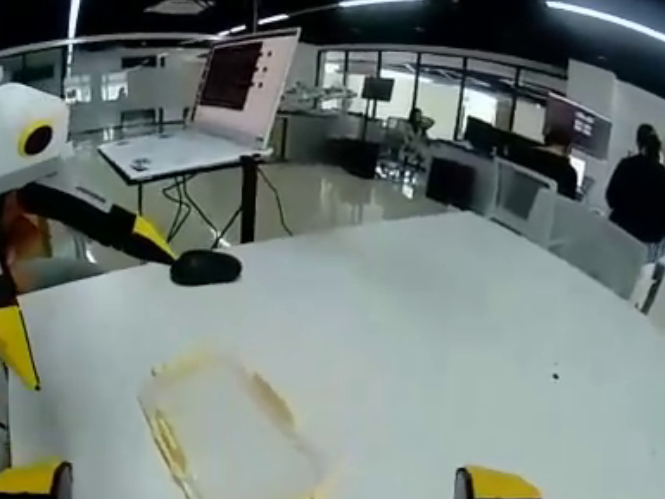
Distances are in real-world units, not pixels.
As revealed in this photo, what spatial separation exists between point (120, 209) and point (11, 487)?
23.4 cm

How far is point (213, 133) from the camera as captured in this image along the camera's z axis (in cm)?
73.9

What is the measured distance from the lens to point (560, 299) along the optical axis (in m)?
0.65

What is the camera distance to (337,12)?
5259 mm

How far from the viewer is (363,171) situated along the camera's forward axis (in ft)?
16.64

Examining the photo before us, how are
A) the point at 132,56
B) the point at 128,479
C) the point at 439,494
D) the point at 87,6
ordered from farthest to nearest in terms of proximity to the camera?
the point at 132,56
the point at 87,6
the point at 439,494
the point at 128,479

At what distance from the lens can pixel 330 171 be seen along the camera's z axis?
5108 millimetres

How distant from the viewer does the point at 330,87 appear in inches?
226.96

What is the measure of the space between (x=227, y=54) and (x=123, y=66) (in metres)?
5.44

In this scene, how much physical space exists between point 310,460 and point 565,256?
1078mm

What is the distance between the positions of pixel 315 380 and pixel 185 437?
5.60 inches

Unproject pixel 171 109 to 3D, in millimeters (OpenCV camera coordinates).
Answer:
(-2369, -2261, 4987)

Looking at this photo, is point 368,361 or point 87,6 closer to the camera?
point 368,361

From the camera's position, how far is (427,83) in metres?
5.62

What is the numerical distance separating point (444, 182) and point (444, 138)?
4.872 ft

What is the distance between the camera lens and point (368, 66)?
5.83 m

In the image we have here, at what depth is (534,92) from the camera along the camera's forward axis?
15.616ft

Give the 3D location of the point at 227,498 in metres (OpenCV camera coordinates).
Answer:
(-0.069, 0.181, 0.212)

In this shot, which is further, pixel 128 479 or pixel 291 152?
pixel 291 152

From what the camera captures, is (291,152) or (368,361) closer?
(368,361)

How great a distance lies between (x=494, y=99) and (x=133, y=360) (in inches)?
249.65

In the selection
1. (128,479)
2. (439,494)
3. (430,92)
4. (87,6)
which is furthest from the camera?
(430,92)

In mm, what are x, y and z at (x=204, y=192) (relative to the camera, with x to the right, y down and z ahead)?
(-1219, -575, 3364)
